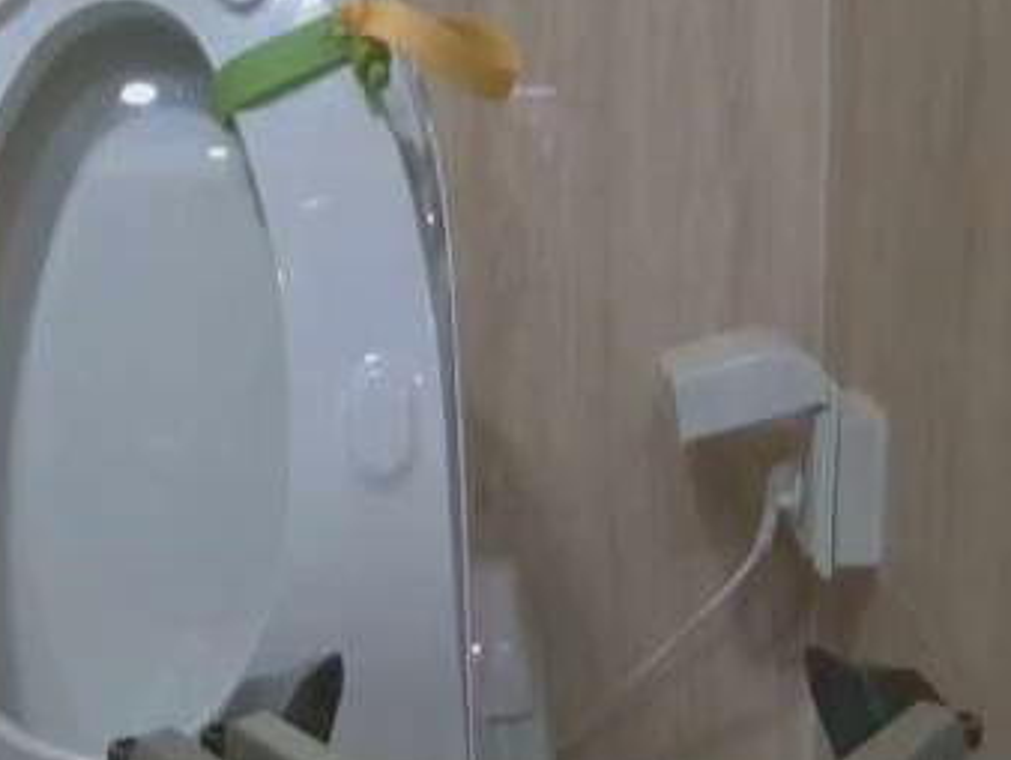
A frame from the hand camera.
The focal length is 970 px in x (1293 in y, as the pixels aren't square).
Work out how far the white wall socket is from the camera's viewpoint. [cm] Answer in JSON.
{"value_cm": 72.7}
